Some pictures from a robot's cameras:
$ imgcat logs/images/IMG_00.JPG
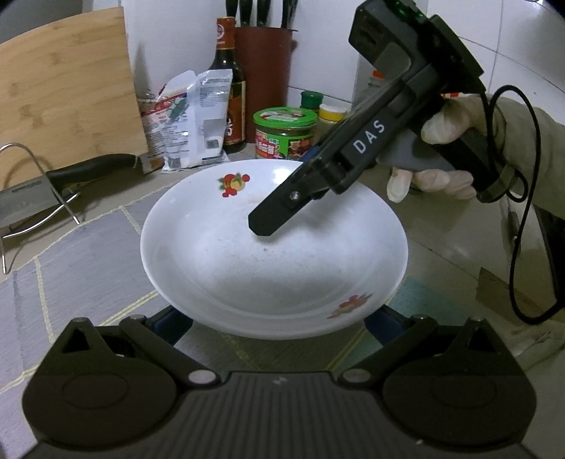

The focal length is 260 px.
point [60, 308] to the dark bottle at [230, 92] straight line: 38.0 centimetres
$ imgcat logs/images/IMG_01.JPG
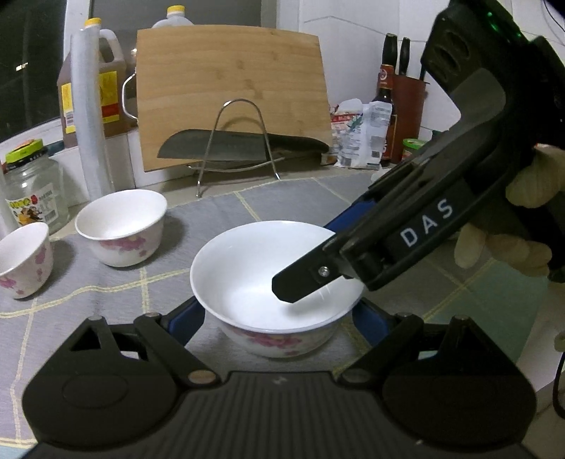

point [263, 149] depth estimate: 42.1 centimetres
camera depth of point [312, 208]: 37.5 centimetres
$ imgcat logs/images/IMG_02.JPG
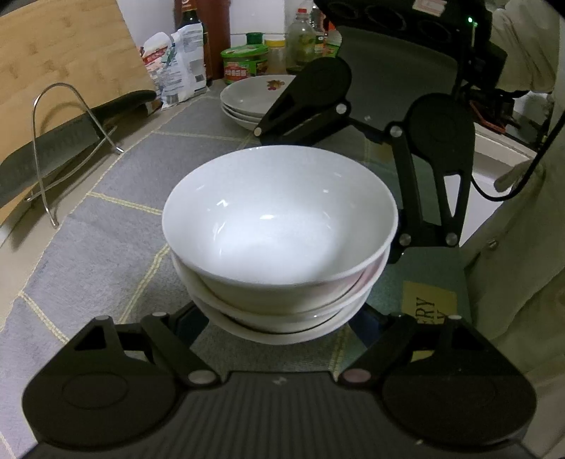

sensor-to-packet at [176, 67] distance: 38.5 centimetres
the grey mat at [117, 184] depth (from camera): 27.3 centimetres
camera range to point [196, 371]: 6.1 centimetres
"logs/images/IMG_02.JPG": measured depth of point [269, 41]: 46.4 centimetres
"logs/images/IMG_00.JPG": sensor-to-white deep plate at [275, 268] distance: 17.6 centimetres
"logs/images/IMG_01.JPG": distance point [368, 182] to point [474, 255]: 38.6 centimetres
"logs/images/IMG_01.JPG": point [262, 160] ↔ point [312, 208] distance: 13.0 centimetres
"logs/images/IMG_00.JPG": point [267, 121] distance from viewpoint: 36.8 centimetres
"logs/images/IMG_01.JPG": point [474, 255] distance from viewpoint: 11.3 centimetres
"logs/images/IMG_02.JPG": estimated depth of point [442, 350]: 6.4 centimetres
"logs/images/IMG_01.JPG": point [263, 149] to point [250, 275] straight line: 28.2 centimetres
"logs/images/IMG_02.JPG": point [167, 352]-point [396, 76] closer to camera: point [167, 352]
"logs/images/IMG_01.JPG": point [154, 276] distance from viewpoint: 24.4 centimetres
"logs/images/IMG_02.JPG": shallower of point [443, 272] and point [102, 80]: point [443, 272]
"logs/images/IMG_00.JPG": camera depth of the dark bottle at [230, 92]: 36.8 centimetres
